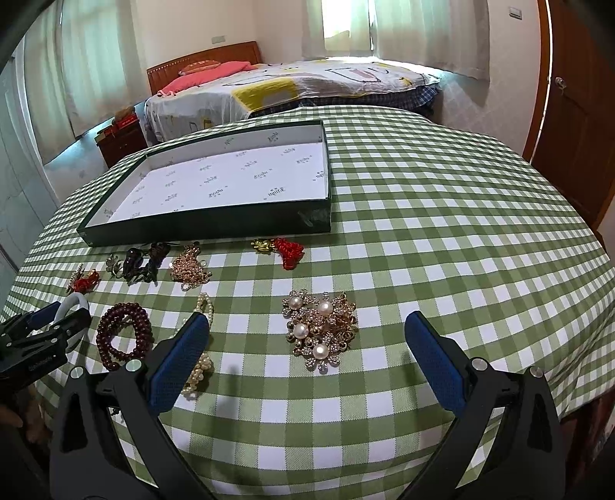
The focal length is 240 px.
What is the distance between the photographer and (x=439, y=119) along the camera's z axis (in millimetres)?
1332

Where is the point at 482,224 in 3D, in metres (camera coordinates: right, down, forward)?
(0.180, -0.025, 0.194)

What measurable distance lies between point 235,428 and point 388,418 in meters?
0.08

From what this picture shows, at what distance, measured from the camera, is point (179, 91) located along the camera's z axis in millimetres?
1483

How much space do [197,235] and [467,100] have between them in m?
1.76

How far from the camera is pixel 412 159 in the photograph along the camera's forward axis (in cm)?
28.9

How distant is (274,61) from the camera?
2.09 metres

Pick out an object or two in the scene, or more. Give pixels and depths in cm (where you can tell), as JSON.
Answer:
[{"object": "pearl flower brooch", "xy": [321, 331], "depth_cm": 13.4}, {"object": "bangle", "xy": [75, 302]}]

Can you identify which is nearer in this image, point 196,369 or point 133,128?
point 196,369

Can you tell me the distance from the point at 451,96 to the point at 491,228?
5.308 feet

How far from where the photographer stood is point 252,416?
10.5 cm

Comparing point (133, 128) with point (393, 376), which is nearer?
point (393, 376)

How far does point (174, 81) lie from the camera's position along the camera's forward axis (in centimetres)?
157.1

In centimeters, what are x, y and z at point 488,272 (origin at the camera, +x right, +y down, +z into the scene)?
(15.1, 2.0, 15.4)

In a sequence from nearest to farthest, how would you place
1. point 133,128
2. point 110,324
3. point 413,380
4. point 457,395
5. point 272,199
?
point 457,395
point 413,380
point 110,324
point 272,199
point 133,128

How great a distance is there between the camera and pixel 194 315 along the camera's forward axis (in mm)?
100

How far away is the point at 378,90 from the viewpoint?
0.88m
